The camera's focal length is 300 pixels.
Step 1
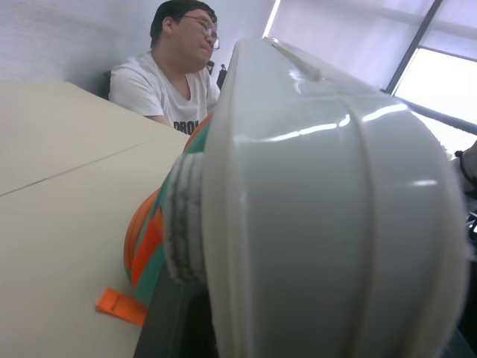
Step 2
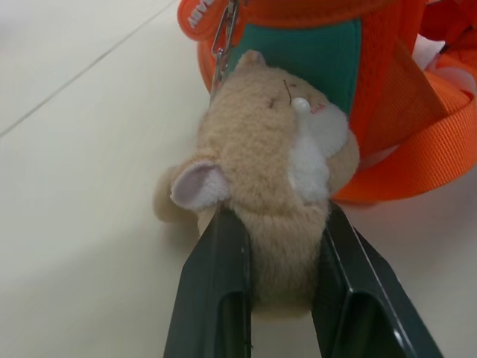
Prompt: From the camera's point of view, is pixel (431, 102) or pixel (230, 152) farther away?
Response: pixel (431, 102)

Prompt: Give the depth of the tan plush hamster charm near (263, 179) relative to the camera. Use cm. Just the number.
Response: 7.0

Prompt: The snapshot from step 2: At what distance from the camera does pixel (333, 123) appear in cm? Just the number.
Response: 8.2

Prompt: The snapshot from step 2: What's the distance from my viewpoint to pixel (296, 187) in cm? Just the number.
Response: 6.8

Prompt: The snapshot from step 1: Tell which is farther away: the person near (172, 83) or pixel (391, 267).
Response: person near (172, 83)

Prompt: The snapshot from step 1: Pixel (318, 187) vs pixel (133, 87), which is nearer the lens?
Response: pixel (318, 187)

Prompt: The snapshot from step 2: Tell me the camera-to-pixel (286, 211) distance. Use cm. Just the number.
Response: 6.8

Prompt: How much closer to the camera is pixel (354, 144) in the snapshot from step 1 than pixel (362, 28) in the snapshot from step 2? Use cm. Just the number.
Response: 2.3

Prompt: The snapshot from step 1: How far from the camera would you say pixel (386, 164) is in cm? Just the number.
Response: 5.3

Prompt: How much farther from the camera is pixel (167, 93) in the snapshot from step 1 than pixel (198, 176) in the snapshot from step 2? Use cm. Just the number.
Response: 104.6

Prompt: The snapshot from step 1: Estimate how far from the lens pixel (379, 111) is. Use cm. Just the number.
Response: 6.2

